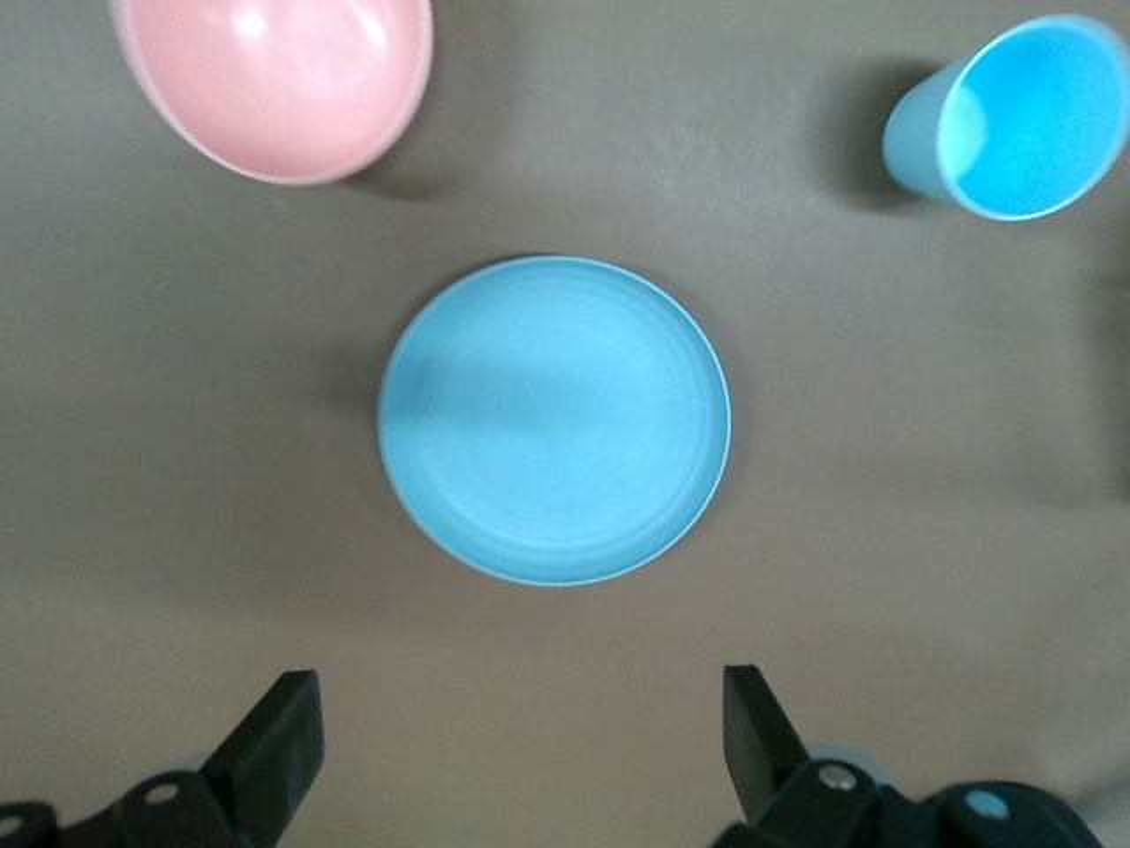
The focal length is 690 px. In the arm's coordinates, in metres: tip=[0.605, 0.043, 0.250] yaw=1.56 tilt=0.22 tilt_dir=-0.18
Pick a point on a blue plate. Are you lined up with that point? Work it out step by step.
Blue plate: pixel (553, 421)
Spot straight below the gripper: (562, 387)
Error right in the picture ≈ -0.006 m
Error up in the picture ≈ -0.021 m
Picture right, in the arm's axes = (cos(yaw), sin(yaw)) = (cos(1.56), sin(1.56)) = (0.011, 1.000)
Picture up, in the arm's axes = (-sin(yaw), cos(yaw)) = (-1.000, 0.011)
Move = error right × picture right + error up × picture up = -0.006 × (0.011, 1.000) + (-0.021) × (-1.000, 0.011) = (0.021, -0.006) m
New position = tip + move = (0.605, 0.043) + (0.021, -0.006) = (0.626, 0.037) m
Length of the move = √(0.021² + (-0.006)²) = 0.022 m
Lined up (within 0.02 m)? 0.022 ≥ 0.02, so no
